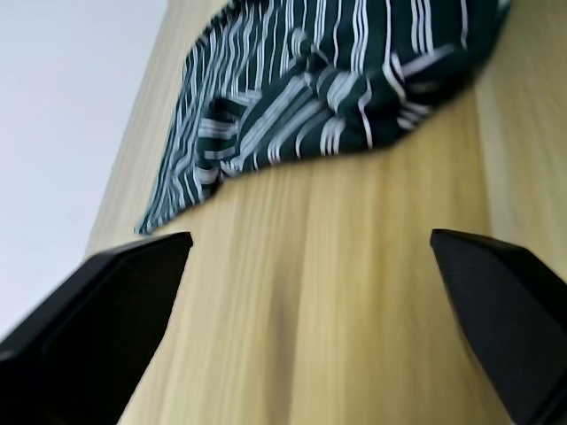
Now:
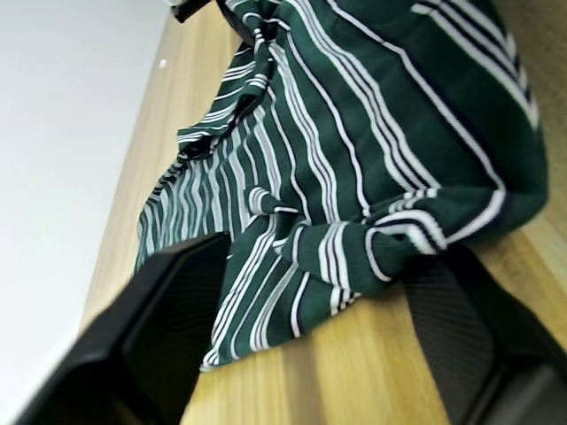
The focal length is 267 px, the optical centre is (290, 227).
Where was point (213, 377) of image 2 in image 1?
[241, 195]
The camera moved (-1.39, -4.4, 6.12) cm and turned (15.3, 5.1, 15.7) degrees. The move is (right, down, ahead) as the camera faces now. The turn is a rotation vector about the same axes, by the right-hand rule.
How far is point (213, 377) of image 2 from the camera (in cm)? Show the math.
In image 1: (241, 195)
Lens distortion: small
With the camera's turn undone = (241, 195) rotated by (-15.3, -5.1, -15.7) degrees = (218, 284)
Shift in y = 284 - 377 = -93 px
Pixels from centre = 284 - 227 = 57 px
Depth = (focal length * move down - pixels from centre * move ahead) / shift = (267 * (-4.4) - 57 * 6.12) / (-93) = (-1174.8 - 348.84) / (-93) = -1523.64 / (-93) = 16.4 cm
